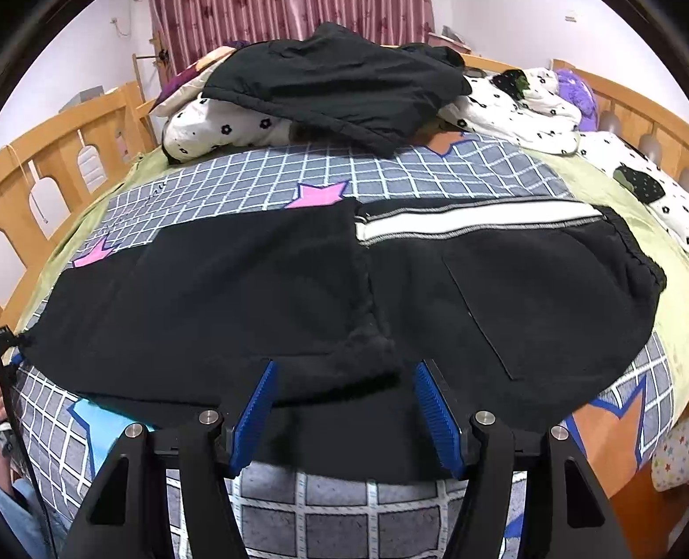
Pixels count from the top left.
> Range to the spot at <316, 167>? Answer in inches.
17.8 in.
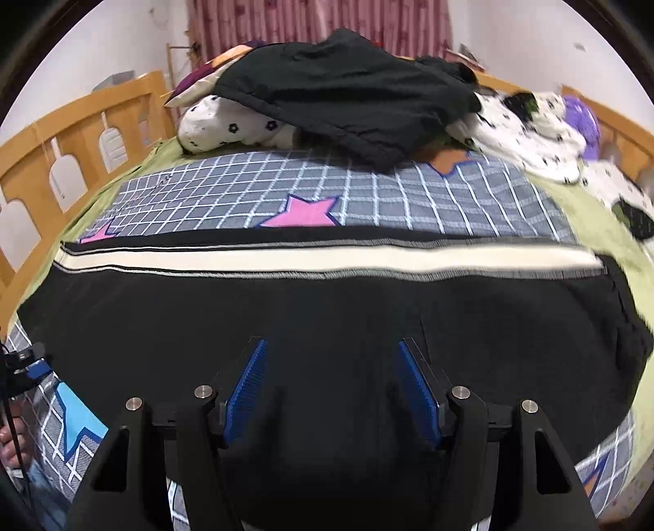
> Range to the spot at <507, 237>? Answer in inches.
8.9 in.
